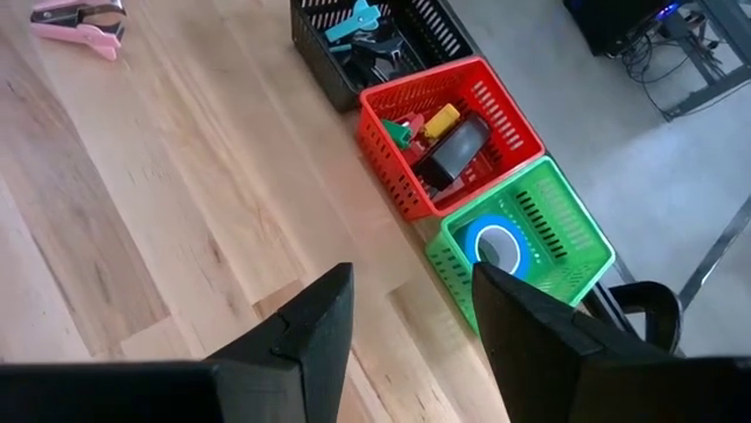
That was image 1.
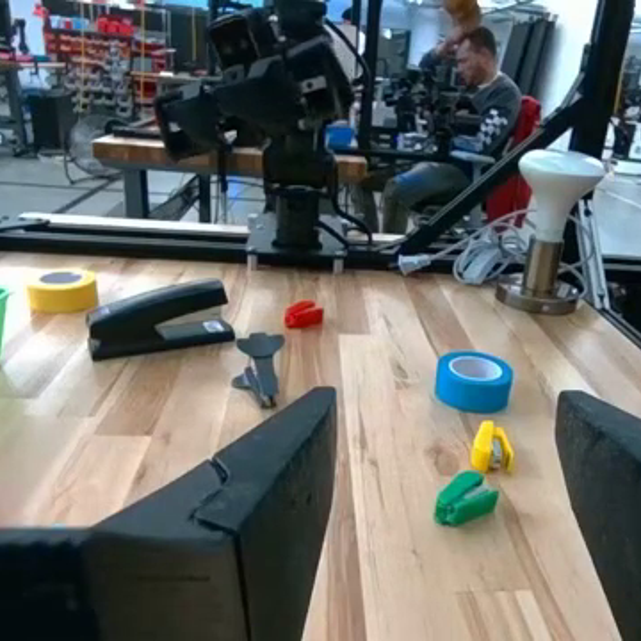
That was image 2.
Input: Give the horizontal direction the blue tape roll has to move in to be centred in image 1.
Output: left
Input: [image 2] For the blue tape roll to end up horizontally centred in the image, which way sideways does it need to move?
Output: left
